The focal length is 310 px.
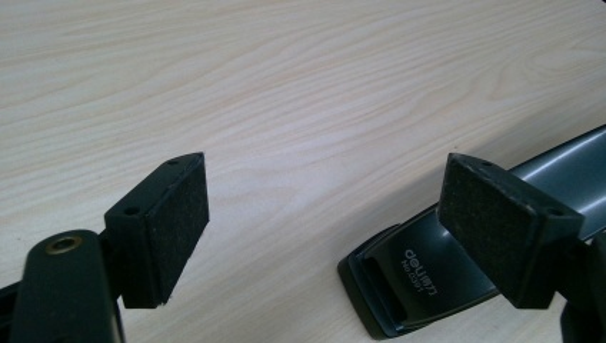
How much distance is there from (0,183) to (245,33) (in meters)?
0.193

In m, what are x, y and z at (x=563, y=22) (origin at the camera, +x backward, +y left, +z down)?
(-0.363, -0.307, -0.176)

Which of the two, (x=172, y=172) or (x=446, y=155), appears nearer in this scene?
(x=172, y=172)

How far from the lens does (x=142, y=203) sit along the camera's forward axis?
0.246 ft

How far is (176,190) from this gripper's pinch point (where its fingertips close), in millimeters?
52

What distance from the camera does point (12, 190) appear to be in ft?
0.553

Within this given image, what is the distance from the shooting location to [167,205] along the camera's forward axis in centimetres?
7.9

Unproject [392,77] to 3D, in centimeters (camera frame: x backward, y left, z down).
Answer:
(-26.5, -7.6, -8.0)

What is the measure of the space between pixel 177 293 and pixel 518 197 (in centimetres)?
15.3

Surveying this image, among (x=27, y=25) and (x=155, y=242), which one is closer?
(x=155, y=242)

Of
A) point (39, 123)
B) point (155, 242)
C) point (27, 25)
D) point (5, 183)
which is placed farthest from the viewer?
point (27, 25)

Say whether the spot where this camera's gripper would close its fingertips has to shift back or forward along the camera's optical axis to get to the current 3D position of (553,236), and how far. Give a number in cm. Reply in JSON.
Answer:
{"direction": "back", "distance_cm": 4.4}

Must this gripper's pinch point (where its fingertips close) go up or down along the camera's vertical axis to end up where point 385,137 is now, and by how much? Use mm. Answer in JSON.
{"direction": "up", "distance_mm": 27}

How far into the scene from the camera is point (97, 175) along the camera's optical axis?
0.181m

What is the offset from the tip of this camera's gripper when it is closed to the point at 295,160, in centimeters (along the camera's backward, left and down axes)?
(-9.7, 1.5, -0.9)

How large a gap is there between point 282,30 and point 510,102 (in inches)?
8.40

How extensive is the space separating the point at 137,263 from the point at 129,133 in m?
0.151

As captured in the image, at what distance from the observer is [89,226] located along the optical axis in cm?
16.6

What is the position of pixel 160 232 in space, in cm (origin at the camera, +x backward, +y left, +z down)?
(-7.6, 3.5, 1.5)

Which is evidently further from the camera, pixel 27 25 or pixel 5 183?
pixel 27 25

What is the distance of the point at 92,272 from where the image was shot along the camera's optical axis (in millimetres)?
61

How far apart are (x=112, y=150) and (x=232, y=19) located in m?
0.153

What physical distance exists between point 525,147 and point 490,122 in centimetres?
3.3

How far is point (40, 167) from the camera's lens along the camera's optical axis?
0.177m

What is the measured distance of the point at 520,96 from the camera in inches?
11.08

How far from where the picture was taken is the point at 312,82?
0.809ft

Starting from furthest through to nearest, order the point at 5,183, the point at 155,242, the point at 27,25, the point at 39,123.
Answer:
the point at 27,25 > the point at 39,123 > the point at 5,183 > the point at 155,242
